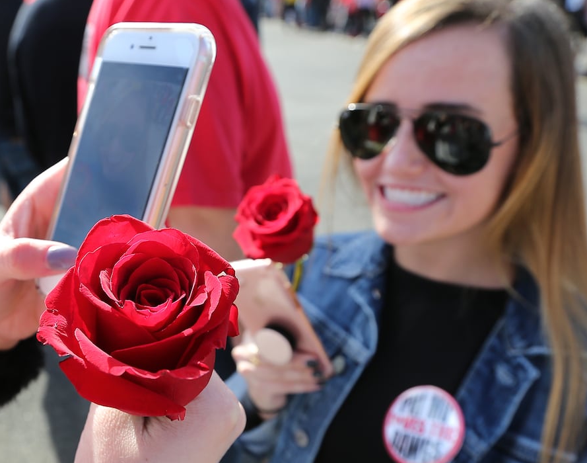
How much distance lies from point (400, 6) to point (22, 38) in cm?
146

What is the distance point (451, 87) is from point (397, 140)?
0.53 ft

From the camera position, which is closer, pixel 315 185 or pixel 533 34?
pixel 533 34

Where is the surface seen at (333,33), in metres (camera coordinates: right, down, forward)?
(1.16, -5.87, 16.82)

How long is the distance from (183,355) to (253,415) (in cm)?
91

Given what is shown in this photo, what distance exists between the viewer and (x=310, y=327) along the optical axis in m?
0.95

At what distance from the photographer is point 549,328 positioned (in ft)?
4.05

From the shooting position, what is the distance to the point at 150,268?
458mm

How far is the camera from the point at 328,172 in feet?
5.09

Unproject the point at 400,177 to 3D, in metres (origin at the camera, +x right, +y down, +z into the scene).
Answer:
(0.24, -0.12, 1.28)

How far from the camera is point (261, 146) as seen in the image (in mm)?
1527

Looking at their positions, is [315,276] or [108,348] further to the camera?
[315,276]

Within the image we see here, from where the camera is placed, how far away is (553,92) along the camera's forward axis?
1327 millimetres

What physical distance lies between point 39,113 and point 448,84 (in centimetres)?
155

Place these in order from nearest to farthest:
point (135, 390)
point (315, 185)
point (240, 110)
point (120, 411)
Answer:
point (135, 390)
point (120, 411)
point (240, 110)
point (315, 185)

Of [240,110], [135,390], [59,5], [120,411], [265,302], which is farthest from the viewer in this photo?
[59,5]

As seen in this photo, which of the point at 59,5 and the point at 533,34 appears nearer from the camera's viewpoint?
the point at 533,34

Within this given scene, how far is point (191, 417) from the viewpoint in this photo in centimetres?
51

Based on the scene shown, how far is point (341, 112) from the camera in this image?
1.37 metres

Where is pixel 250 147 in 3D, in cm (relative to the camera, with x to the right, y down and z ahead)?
(-12, -23, 150)

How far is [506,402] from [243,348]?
2.05 ft

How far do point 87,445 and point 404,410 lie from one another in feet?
2.89

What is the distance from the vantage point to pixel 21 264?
2.26ft
